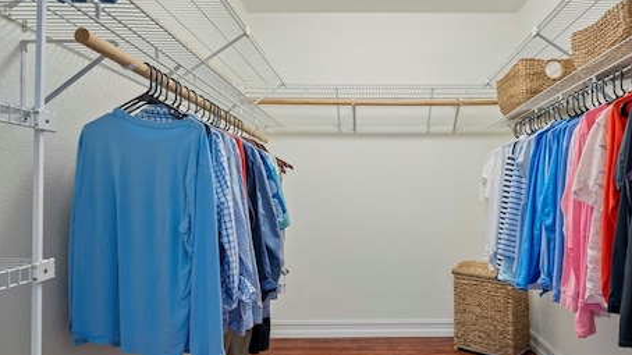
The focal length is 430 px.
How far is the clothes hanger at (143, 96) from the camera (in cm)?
147.0
